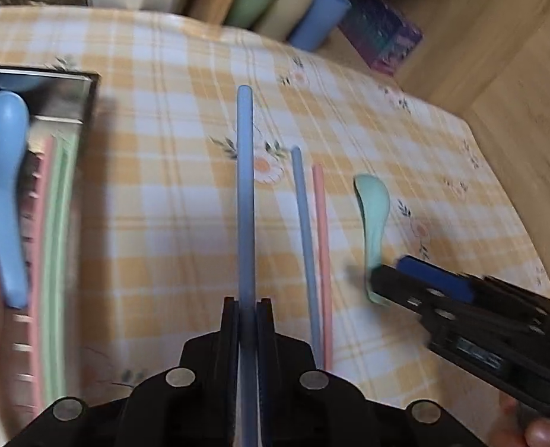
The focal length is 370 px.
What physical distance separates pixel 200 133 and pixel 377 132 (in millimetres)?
239

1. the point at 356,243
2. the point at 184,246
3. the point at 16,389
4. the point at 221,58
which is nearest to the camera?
the point at 16,389

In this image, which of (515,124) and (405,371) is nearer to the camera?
(405,371)

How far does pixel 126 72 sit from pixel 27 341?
0.789 feet

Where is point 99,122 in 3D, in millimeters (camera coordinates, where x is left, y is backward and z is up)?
(130, -242, 75)

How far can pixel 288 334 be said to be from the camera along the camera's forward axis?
22.2 cm

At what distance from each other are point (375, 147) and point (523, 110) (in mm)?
387

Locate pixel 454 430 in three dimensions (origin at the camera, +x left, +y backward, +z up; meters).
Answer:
(-0.037, -0.058, -0.041)

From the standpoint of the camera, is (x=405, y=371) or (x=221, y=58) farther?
(x=221, y=58)

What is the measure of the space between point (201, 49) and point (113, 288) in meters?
0.266

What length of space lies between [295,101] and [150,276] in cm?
25.8

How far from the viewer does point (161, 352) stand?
17.9 centimetres

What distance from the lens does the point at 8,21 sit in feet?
0.823

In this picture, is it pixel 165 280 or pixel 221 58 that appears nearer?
pixel 165 280

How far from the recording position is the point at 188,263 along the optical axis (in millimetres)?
217

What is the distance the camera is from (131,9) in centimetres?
33.1

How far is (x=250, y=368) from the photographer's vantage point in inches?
4.70

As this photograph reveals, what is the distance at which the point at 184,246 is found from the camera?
222 mm

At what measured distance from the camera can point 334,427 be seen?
6.4 cm

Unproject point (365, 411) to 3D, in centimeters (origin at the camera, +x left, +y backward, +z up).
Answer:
(-2.0, -6.8, -3.9)

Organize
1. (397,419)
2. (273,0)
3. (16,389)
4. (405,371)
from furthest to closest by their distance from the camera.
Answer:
(273,0) > (405,371) > (16,389) > (397,419)

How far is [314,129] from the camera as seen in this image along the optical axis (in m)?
0.363
